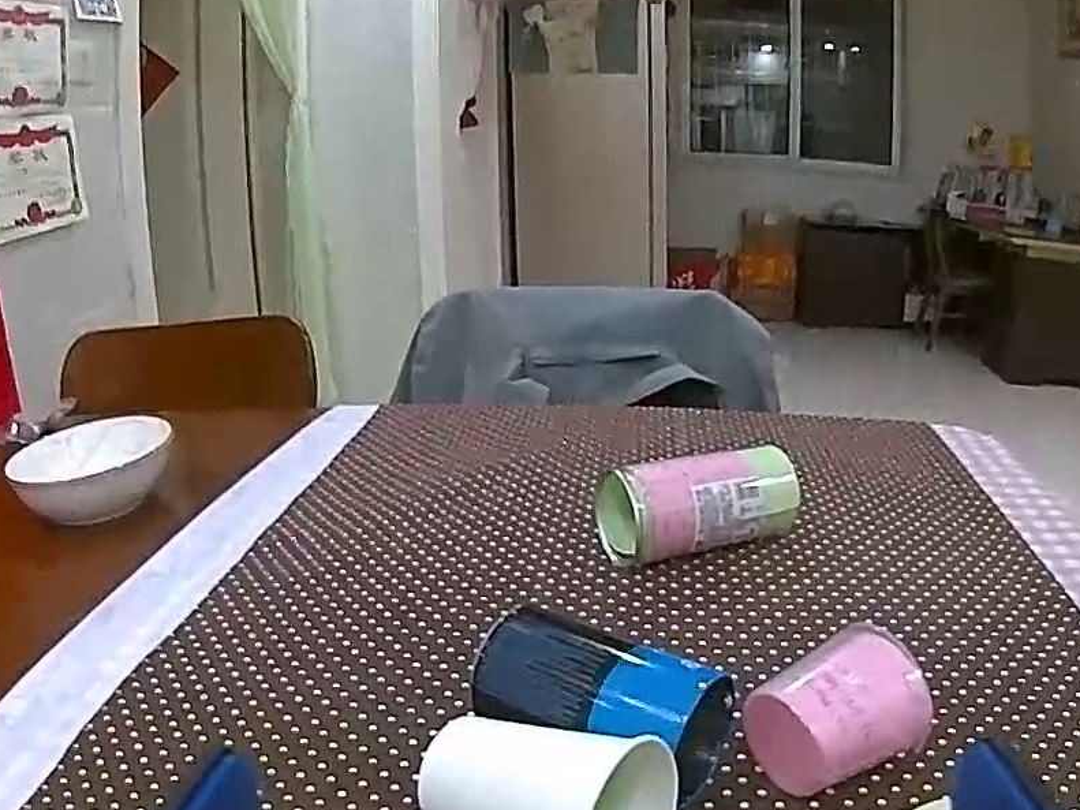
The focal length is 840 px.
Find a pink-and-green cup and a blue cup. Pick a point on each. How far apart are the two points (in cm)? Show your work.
Pink-and-green cup: at (698, 497), depth ≈ 56.3 cm
Blue cup: at (602, 697), depth ≈ 35.4 cm
Offset across the image ≈ 11.0 cm
Depth offset = 56.3 − 35.4 = 20.9 cm
Distance = √(offset across the image² + depth offset²) = √(11.0² + 20.9²) = 23.6 cm
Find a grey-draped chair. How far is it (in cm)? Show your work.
Pixel: (587, 350)
Opposite edges: (408, 344), (772, 350)
Apparent size = √((772 − 408)² + (350 − 344)²) = 364 px
True size ≈ 51.0 cm
Depth = focal length × true size / apparent size = 840 × 51.0 / 364 = 117.7 cm
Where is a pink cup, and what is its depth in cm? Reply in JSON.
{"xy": [834, 712], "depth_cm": 35.0}
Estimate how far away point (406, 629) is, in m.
0.508
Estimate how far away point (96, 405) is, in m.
1.112
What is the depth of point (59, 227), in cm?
126.0
